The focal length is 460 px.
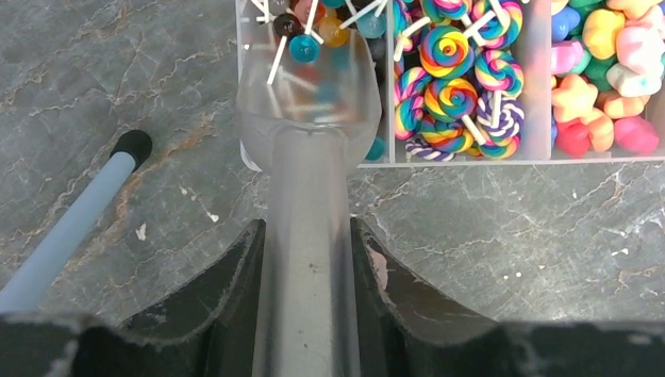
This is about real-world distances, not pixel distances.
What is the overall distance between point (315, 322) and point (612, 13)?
0.696 ft

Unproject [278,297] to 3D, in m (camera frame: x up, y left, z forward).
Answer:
(-0.027, 0.014, 0.115)

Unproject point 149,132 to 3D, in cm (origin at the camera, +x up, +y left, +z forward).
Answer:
(3.4, 11.3, 27.8)

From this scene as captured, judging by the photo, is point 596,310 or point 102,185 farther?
point 596,310

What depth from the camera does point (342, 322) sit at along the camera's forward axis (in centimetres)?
11.3

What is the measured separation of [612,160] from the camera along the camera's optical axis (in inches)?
10.16

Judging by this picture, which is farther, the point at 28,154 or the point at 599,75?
the point at 28,154

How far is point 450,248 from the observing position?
27.5cm

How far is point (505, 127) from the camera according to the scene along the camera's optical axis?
230 millimetres

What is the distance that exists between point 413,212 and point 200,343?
0.23m

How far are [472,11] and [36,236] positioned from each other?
0.29 m

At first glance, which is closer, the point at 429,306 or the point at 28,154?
the point at 429,306

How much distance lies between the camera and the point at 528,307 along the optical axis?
0.28 meters

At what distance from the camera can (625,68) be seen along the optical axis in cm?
22.8

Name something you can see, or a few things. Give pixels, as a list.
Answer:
- clear plastic scoop [310, 119]
- clear divided tray [536, 152]

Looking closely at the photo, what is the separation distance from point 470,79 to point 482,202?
0.240 feet

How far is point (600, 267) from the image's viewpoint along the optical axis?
10.68 inches

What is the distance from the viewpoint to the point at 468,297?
277 mm
